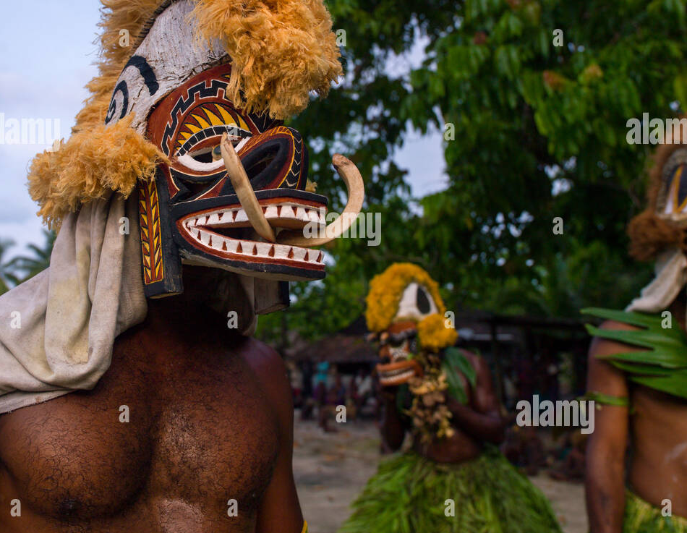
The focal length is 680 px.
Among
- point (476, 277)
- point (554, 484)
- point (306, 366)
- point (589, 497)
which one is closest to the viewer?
point (589, 497)

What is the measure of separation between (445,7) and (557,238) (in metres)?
2.33

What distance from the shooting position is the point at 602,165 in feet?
20.3

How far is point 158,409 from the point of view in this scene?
5.05 feet

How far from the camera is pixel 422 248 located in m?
5.68

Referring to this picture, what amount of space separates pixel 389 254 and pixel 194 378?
4.30 m

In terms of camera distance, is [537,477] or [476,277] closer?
[476,277]

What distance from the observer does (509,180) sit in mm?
5470

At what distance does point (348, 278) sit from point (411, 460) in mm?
2592

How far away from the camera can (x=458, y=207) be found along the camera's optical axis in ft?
17.7

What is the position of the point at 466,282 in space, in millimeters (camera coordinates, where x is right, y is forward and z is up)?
(1125, 6246, -145)

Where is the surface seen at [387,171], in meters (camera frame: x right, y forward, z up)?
(0.40, 6.14, 0.86)

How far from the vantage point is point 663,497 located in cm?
285

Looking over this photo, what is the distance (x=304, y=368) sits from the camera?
65.5ft

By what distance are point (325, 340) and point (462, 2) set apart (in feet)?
44.6

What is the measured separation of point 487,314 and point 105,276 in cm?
870

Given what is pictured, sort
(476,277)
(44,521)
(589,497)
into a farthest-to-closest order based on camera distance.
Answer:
(476,277) > (589,497) > (44,521)

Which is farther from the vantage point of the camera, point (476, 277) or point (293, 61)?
point (476, 277)

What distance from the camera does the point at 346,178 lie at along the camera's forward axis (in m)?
1.56

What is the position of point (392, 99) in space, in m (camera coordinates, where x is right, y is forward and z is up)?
(0.43, 6.00, 1.47)

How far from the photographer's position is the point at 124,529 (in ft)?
4.71

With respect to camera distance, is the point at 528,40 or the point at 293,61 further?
the point at 528,40

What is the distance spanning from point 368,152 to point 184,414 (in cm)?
461
